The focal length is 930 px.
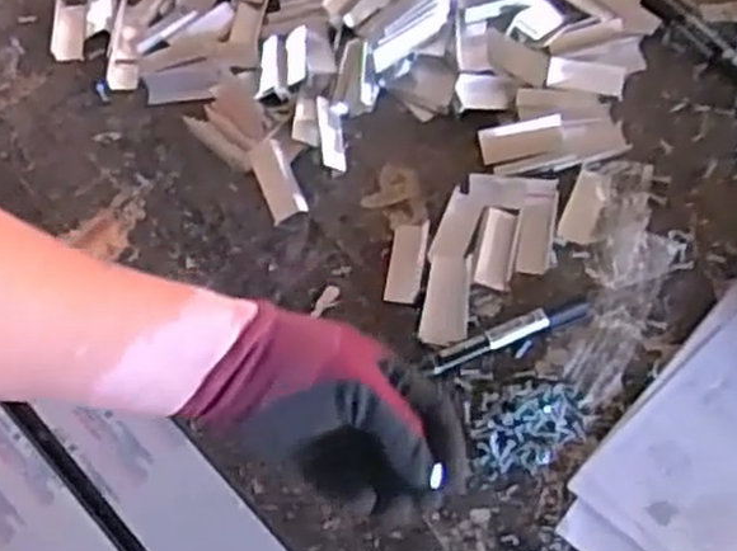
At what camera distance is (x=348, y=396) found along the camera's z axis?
1.631ft

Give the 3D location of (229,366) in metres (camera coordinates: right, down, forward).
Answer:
(-0.074, 0.048, 0.492)

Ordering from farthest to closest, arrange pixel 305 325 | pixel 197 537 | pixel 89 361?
pixel 197 537 > pixel 305 325 > pixel 89 361

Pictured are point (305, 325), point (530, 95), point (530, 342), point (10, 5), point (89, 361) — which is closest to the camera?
point (89, 361)

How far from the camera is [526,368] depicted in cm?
71.3

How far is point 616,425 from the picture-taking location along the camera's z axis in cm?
69.0

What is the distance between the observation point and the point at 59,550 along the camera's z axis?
0.650m

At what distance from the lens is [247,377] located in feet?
1.646

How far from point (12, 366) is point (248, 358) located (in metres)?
0.122

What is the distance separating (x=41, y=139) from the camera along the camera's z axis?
83.9cm

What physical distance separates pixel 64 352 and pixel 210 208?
355 millimetres

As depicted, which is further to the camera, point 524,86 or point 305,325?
point 524,86

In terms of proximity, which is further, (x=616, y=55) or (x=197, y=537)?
(x=616, y=55)

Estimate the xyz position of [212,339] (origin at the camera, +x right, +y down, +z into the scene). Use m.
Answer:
(-0.082, 0.034, 0.486)

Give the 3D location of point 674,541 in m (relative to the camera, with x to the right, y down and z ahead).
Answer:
(0.210, 0.183, 0.653)

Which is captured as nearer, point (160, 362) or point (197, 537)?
point (160, 362)

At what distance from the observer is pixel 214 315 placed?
0.493 meters

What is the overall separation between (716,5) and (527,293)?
0.333 meters

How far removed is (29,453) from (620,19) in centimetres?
62.4

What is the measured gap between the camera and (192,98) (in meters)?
0.841

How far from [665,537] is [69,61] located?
659 millimetres

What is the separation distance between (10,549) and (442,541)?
30.9 cm

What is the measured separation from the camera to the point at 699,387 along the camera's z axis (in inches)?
27.57
